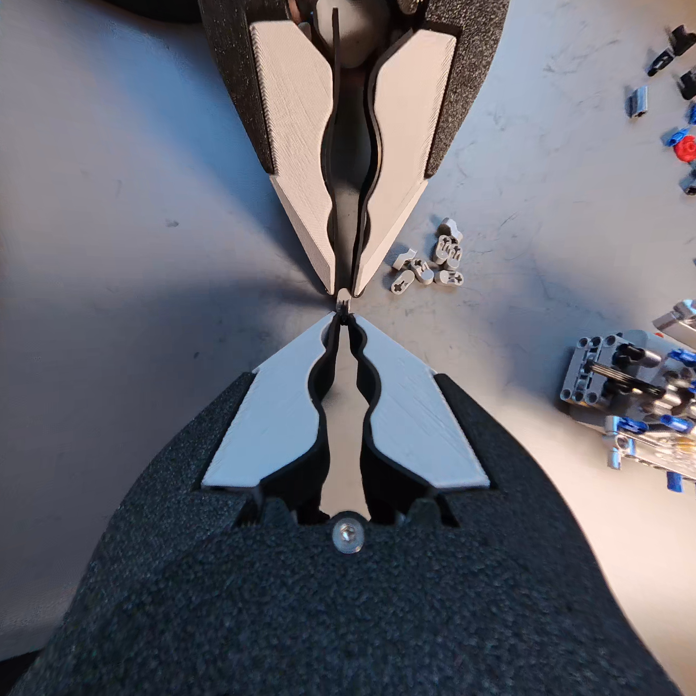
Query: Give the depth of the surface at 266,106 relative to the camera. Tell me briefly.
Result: It's 0.101 m away.
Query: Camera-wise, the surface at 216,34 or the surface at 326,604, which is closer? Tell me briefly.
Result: Should be the surface at 326,604.
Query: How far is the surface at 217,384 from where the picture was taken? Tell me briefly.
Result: That's 0.158 m.
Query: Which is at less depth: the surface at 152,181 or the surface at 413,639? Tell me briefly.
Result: The surface at 413,639 is nearer the lens.
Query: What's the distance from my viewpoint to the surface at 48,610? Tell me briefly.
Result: The camera is 0.144 m from the surface at 48,610.
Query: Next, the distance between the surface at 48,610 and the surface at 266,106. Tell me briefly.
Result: About 0.248 m, straight-line.
